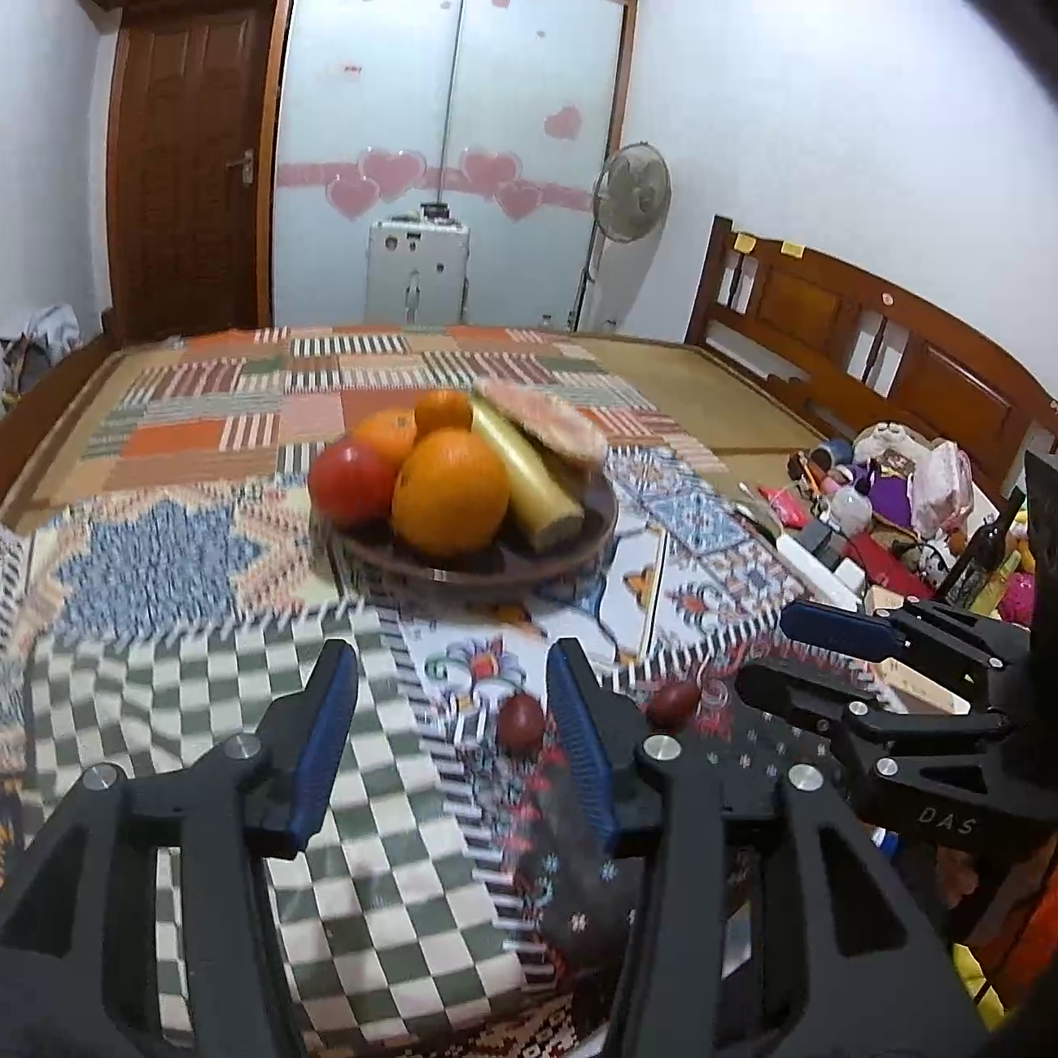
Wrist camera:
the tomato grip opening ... 49 millimetres.
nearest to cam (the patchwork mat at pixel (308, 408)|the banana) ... The banana.
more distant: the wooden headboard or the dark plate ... The wooden headboard.
